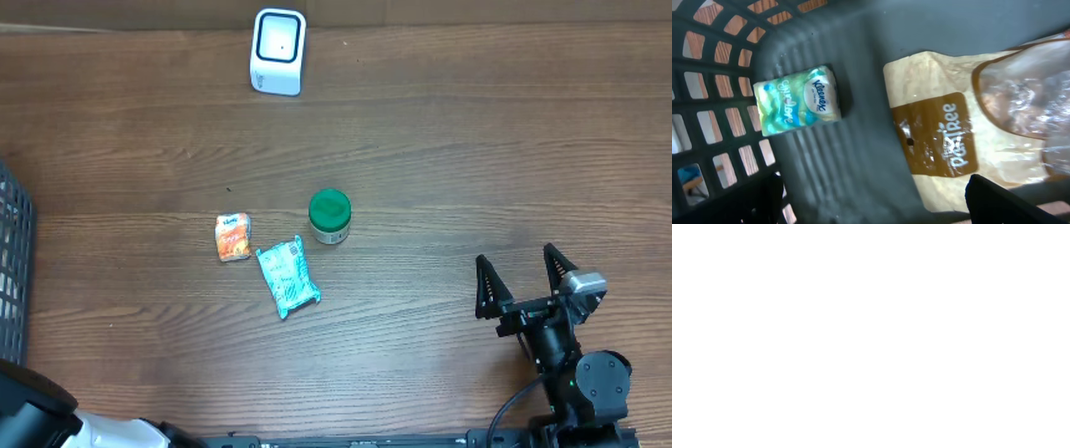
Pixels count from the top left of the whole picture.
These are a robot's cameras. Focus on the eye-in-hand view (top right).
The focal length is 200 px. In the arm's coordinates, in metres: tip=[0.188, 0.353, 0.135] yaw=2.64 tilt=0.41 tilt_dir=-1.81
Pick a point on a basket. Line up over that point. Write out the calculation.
Basket: at (784, 43)
Spot straight below the gripper: (883, 139)
Gap right in the picture ≈ -0.104 m
Gap up in the picture ≈ 0.099 m
Picture right, in the arm's axes = (cos(yaw), sin(yaw)) = (cos(2.64), sin(2.64)) = (-0.877, 0.481)
Picture up, in the arm's axes = (-sin(yaw), cos(yaw)) = (-0.481, -0.877)
Move = gap right × picture right + gap up × picture up = -0.104 × (-0.877, 0.481) + 0.099 × (-0.481, -0.877) = (0.044, -0.137) m
New position = tip + move = (0.188, 0.353) + (0.044, -0.137) = (0.232, 0.216) m
Length of the move = √(0.044² + (-0.137)²) = 0.144 m
Lined up already (within 0.02 m)? 0.144 ≥ 0.02, so no
